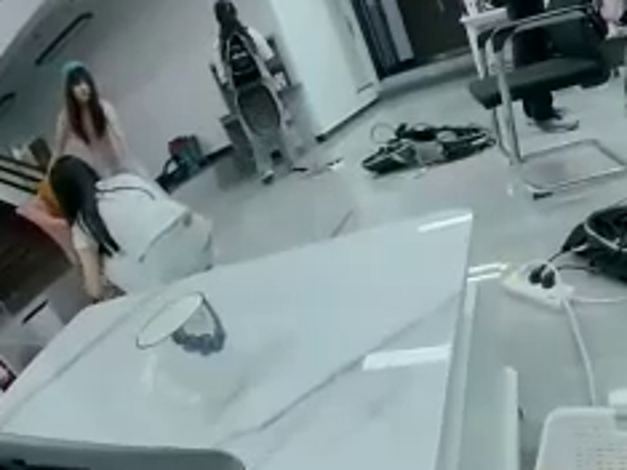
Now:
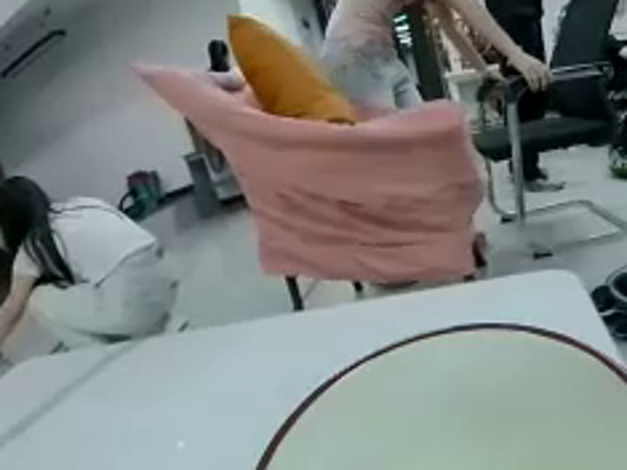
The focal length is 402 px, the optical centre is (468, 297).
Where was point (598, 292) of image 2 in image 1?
[577, 229]
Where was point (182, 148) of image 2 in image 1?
[218, 111]
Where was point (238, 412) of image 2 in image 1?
[224, 321]
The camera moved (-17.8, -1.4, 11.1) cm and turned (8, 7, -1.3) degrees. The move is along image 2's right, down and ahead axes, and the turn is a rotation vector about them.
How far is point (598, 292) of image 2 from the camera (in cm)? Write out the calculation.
Same point in image 1: (577, 229)
Lens distortion: small
With the camera's turn undone = (577, 229) rotated by (-8, -7, 1.3) degrees = (525, 289)
Parallax in x = 525 - 598 = -73 px
Pixels from centre = 525 - 468 = 57 px
Depth = (focal length * move right - pixels from centre * move ahead) / parallax = (402 * (-17.8) - 57 * 11.1) / (-73) = (-7155.6 - 632.7) / (-73) = -7788.3 / (-73) = 106.7 cm
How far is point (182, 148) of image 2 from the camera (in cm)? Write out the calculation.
Same point in image 1: (218, 111)
Lens distortion: too large to triangulate
Depth: about 364.4 cm
